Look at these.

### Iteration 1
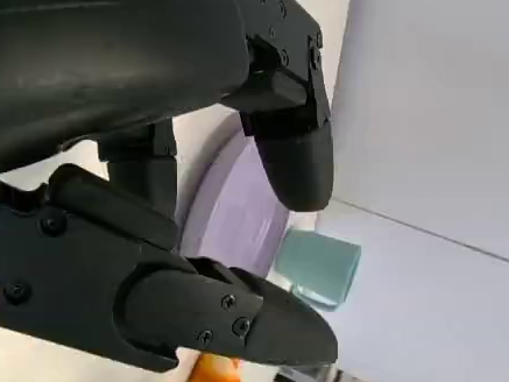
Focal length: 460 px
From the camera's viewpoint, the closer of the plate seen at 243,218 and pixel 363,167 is the plate seen at 243,218.
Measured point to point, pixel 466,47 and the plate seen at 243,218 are 344mm apart.
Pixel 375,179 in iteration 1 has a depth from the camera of 682mm.
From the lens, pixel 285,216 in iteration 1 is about 477mm away.

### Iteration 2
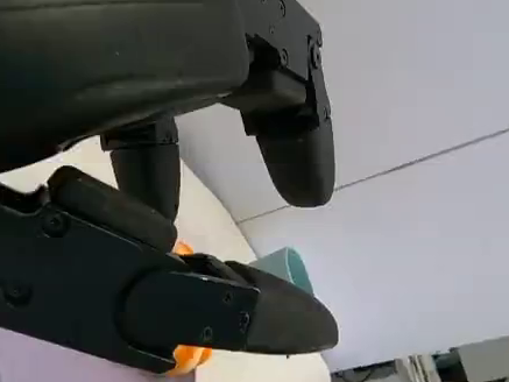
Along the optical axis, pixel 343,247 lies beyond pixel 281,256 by 165mm.
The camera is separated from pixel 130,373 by 355mm.
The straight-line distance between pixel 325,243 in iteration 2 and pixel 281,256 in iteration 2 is 183mm.
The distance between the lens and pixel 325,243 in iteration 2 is 676mm.
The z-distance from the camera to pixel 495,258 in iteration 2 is 638mm.
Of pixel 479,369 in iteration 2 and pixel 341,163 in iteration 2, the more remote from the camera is pixel 479,369 in iteration 2.
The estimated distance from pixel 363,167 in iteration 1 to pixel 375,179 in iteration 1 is 26mm.
